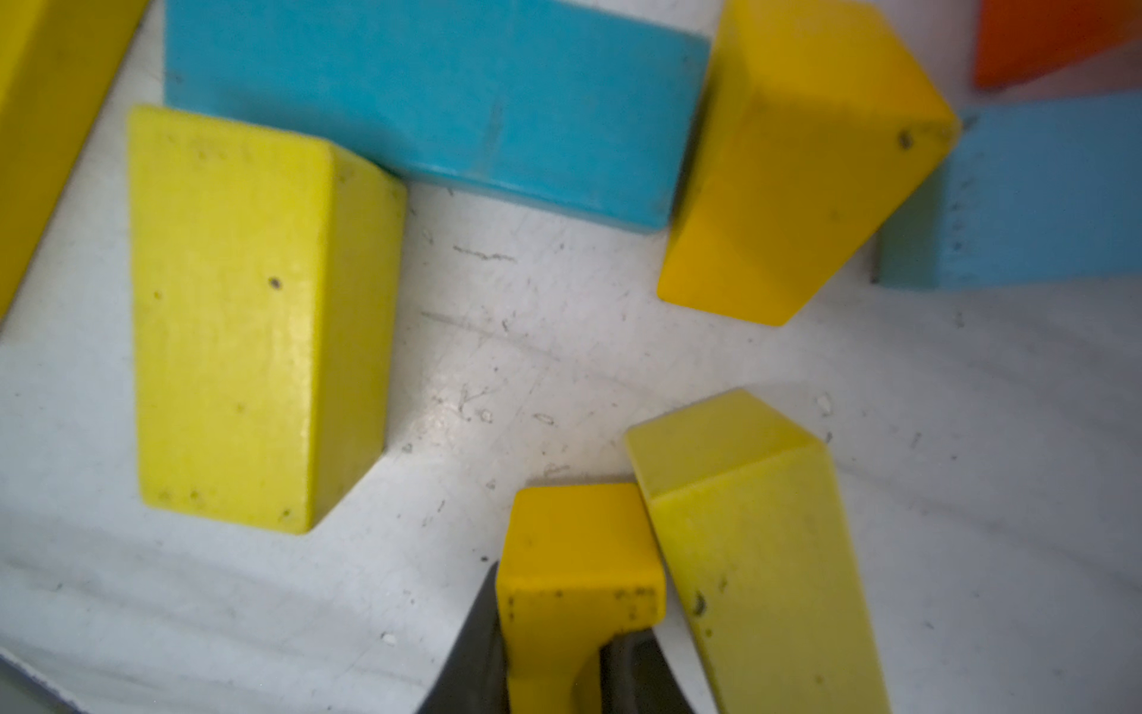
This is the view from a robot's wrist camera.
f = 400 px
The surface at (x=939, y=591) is 0 mm above the work surface.
